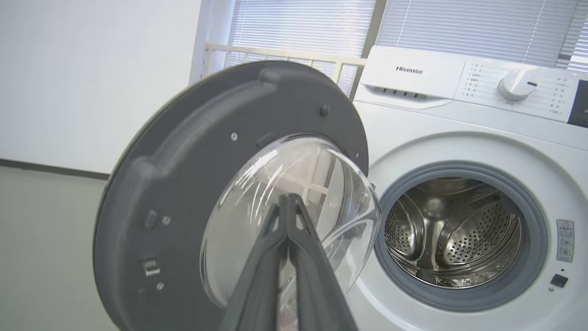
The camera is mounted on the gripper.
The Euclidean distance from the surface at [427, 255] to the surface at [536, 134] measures 54 centimeters.
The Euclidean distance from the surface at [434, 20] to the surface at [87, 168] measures 206 centimeters.
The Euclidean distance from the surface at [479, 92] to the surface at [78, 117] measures 168 centimeters.
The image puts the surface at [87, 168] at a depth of 121 centimeters.
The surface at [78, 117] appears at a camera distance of 115 centimeters.
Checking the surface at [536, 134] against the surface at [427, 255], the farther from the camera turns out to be the surface at [427, 255].
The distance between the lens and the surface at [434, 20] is 116 centimeters.
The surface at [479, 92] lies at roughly 42 centimeters from the camera.
